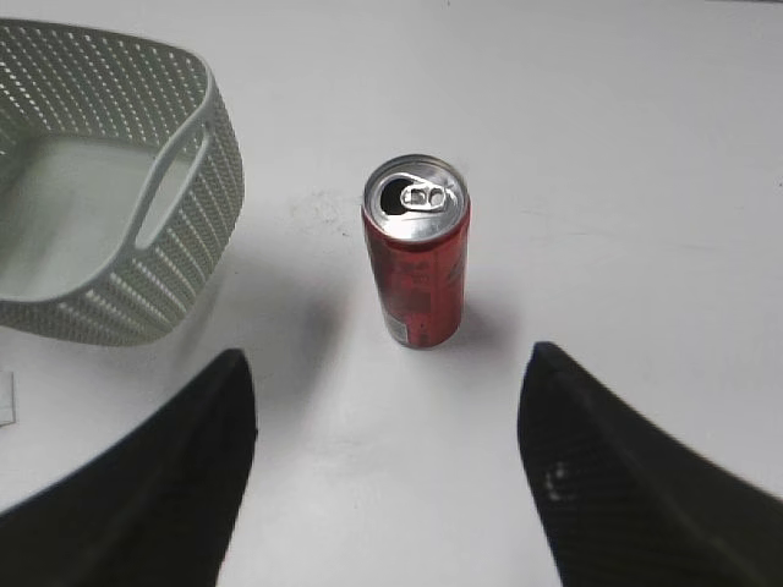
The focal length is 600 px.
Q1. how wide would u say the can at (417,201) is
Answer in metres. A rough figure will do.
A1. 0.05 m

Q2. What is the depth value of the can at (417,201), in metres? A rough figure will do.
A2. 0.29 m

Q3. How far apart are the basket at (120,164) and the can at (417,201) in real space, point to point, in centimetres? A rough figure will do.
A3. 21 cm

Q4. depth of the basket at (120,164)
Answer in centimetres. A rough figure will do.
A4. 39 cm

